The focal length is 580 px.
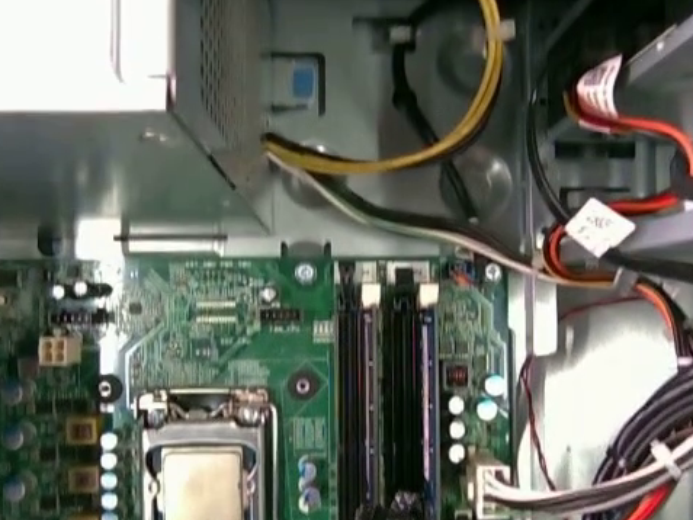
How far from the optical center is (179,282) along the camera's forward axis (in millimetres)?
220

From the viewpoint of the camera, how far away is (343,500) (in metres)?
0.211

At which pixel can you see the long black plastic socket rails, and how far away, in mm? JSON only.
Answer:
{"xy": [353, 397], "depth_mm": 214}

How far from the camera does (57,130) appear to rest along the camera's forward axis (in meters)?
0.091

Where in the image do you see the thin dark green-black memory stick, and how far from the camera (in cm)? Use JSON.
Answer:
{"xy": [400, 382], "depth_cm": 20.9}

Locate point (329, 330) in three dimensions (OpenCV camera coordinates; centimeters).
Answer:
(-0.7, 2.7, 22.1)

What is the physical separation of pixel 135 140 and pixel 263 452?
14.8 cm

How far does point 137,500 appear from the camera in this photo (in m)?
0.210

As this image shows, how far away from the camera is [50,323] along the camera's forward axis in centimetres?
21.4

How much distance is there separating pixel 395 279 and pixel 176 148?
12.7cm

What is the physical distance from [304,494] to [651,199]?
0.508 ft

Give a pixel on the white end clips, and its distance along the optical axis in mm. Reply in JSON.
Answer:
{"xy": [368, 295], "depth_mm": 201}

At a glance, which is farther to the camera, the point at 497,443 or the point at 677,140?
the point at 497,443

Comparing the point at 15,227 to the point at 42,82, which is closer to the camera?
the point at 42,82

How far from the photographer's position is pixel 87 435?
0.686 ft

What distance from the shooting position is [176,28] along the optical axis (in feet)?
0.279

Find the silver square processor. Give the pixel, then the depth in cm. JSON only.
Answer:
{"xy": [201, 490], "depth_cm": 20.8}

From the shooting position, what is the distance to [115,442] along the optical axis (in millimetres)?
207

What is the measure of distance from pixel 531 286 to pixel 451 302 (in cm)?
3.4

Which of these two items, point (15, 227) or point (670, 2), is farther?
point (15, 227)

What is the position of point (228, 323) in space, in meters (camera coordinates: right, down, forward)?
(-0.045, 0.024, 0.220)
